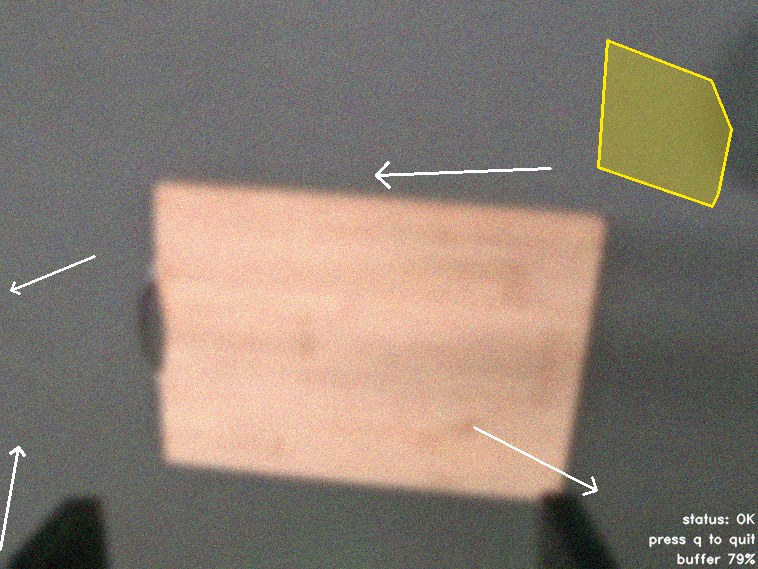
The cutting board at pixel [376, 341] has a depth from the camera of 57.4 cm.
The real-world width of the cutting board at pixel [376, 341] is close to 32.8 cm.
